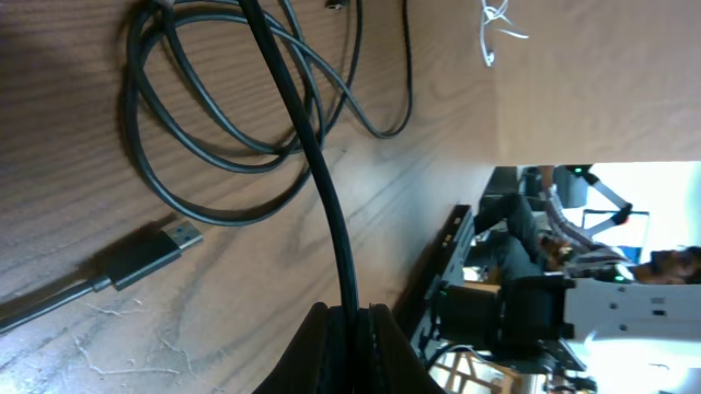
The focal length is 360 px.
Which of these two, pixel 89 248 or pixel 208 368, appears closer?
pixel 89 248

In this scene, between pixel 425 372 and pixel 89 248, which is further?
pixel 89 248

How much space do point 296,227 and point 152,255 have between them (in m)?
0.10

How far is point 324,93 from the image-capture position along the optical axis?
267mm

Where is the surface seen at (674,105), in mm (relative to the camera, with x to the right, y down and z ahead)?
(592, -169, 649)

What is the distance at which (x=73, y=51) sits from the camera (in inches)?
5.25

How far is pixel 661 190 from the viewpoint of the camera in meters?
2.69

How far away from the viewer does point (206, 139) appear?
18.4cm

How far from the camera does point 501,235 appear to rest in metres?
1.75

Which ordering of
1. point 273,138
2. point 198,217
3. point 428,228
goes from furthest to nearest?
point 428,228 > point 273,138 > point 198,217

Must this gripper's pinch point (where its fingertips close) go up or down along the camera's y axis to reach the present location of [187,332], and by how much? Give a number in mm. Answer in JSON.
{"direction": "down", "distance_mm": 34}

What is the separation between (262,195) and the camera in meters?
0.22

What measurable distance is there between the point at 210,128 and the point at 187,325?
3.99 inches

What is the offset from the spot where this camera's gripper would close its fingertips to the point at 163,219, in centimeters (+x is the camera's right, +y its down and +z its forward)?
(-8.8, -2.3, 7.0)

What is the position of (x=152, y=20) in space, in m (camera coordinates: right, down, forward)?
(-0.089, -0.079, 0.157)

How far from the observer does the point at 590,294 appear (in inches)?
12.15

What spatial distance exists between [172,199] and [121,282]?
0.133ft

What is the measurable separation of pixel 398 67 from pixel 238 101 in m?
0.22

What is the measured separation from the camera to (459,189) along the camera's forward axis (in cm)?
57.8

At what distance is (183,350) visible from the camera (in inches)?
6.95

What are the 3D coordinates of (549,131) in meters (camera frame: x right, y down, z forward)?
(0.428, -0.143, 0.772)

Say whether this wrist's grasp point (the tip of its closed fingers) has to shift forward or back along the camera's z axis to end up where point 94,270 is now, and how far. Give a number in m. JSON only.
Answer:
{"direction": "forward", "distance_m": 0.047}

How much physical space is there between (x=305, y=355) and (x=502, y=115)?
2.761 feet

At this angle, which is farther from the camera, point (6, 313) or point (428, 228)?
point (428, 228)

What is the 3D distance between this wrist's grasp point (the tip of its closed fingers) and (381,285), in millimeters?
269

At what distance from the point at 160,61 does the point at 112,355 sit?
0.13m

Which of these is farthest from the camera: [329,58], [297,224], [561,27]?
[561,27]
